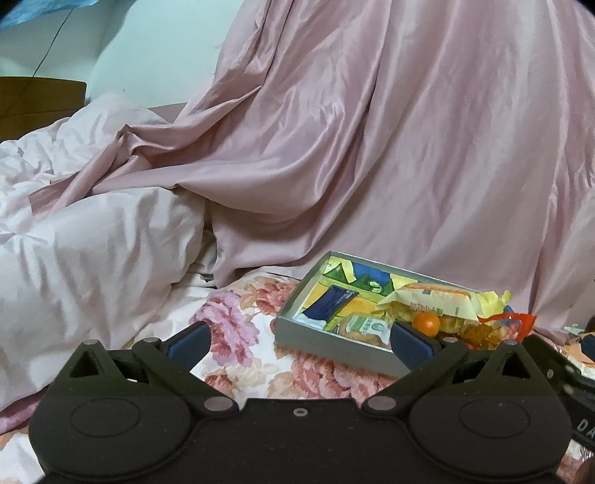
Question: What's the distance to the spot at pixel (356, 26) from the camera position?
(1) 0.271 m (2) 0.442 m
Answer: (2)

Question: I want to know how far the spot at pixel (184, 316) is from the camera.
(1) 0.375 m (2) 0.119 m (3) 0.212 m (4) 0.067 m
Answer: (1)

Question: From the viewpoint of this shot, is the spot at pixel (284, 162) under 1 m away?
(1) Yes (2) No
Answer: (1)

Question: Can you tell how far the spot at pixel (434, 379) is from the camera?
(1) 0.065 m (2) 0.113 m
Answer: (1)

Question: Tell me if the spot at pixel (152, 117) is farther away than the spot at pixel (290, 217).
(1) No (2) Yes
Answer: (2)

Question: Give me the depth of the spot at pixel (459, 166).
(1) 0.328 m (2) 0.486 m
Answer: (2)

